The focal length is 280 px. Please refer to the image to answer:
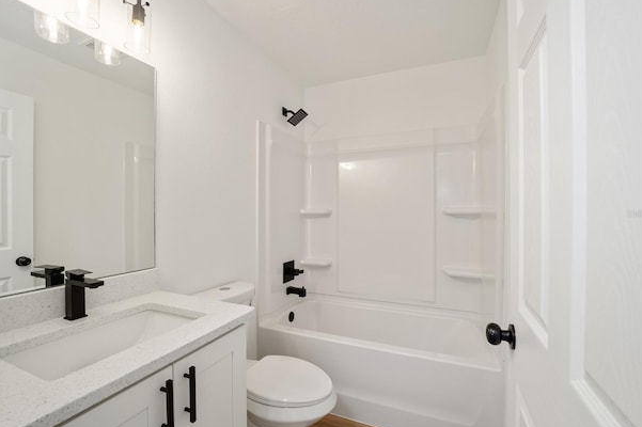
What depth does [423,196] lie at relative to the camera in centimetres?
227

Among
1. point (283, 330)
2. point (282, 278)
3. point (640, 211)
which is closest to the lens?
point (640, 211)

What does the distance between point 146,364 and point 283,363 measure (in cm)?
97

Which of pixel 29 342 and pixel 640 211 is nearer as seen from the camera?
pixel 640 211

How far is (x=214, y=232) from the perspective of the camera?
1.66 meters

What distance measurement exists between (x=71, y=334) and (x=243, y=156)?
1290 millimetres

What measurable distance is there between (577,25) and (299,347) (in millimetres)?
1914

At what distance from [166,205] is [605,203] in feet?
5.05

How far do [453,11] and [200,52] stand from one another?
150 cm

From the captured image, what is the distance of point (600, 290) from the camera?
368 mm

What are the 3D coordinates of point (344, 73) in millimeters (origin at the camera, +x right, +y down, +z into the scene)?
(206, -1226, 2407)

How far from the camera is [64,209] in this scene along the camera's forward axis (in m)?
1.02

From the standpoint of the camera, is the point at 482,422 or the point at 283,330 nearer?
the point at 482,422

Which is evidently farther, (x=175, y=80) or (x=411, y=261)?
(x=411, y=261)

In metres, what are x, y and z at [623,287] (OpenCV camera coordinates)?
(0.36, 0.09, 0.32)

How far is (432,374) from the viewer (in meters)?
1.54

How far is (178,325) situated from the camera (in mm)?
1087

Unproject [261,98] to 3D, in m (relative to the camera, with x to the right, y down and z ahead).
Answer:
(-0.45, -0.87, 2.09)

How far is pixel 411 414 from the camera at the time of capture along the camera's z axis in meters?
1.59

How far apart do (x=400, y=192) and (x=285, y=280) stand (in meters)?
1.22

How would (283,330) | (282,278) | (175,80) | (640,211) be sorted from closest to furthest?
(640,211) → (175,80) → (283,330) → (282,278)

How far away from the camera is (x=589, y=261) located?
40cm

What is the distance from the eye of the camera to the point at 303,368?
149cm
